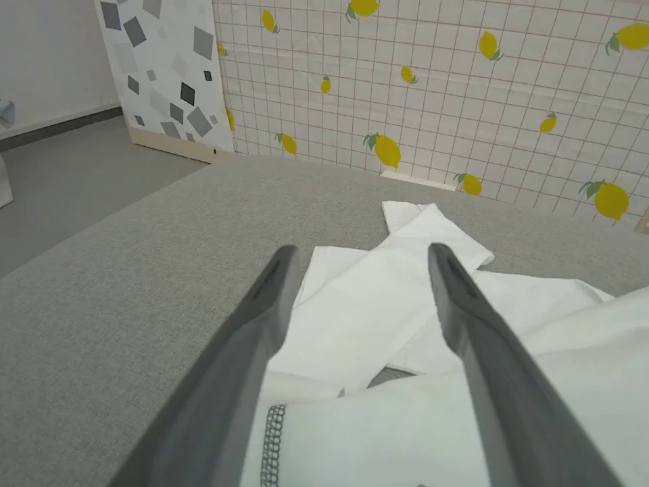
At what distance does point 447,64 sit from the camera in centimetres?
75.3

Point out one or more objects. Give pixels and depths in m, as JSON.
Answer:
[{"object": "garment", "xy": [595, 379], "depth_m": 0.182}, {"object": "lemon-patterned grid screen", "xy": [459, 101], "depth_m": 0.783}]

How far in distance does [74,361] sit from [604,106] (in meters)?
0.95

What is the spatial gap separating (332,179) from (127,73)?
3.841 ft

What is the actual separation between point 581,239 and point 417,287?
22.2 cm

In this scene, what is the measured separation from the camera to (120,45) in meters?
1.15

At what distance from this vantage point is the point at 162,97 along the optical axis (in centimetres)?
119.4

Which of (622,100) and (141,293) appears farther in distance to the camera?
(622,100)

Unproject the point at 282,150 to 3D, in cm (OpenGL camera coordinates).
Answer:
(-13.7, 30.6, -109.4)

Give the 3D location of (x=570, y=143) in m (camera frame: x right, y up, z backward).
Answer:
(0.571, 0.234, -0.718)

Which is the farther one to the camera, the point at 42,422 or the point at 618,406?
the point at 42,422

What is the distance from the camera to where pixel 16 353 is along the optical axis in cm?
23.5

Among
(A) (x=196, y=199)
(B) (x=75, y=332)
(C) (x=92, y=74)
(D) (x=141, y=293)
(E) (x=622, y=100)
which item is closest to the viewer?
(B) (x=75, y=332)

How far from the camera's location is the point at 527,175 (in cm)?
79.9

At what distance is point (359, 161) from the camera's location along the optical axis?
98.9cm

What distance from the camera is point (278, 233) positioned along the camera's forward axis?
0.34 meters

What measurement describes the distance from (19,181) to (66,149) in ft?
0.92

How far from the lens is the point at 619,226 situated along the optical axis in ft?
2.45
